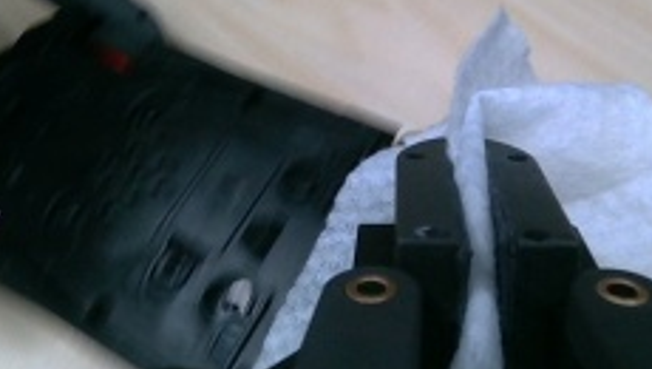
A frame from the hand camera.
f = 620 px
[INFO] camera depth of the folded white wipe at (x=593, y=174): 11.4 centimeters
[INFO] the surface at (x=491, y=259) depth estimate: 7.9 centimeters
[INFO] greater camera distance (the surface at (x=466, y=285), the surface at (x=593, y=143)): the surface at (x=593, y=143)
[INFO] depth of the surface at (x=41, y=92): 15.9 centimeters
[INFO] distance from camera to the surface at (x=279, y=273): 10.9 centimeters
